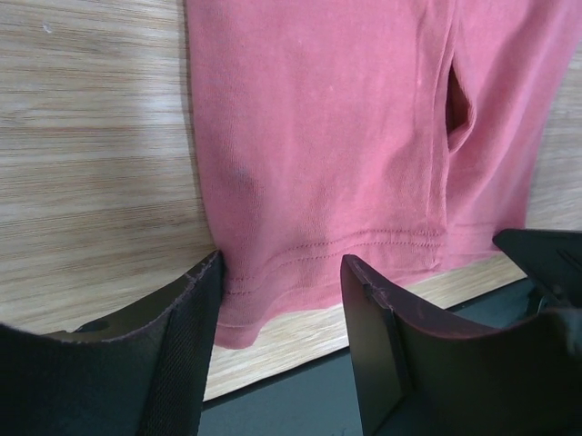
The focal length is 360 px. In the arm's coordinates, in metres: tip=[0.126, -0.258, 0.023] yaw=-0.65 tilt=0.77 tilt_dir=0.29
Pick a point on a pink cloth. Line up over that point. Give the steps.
Pink cloth: pixel (368, 129)
Going straight down, the gripper lands at: (275, 257)
Error right in the image ≈ 0.050 m
Error up in the image ≈ 0.053 m
Image right, in the arm's axes = (cos(yaw), sin(yaw)) = (cos(-0.65), sin(-0.65)) = (0.796, -0.605)
Image up, in the arm's axes = (-sin(yaw), cos(yaw)) = (0.605, 0.796)
Move = error right * image right + error up * image up = 0.050 * (0.796, -0.605) + 0.053 * (0.605, 0.796) = (0.072, 0.012) m
Goal = tip + move = (0.126, -0.258) + (0.072, 0.012) = (0.198, -0.246) m
Length of the move = sqrt(0.072^2 + 0.012^2) = 0.073 m
Lined up already (within 0.02 m)? 0.073 >= 0.02, so no
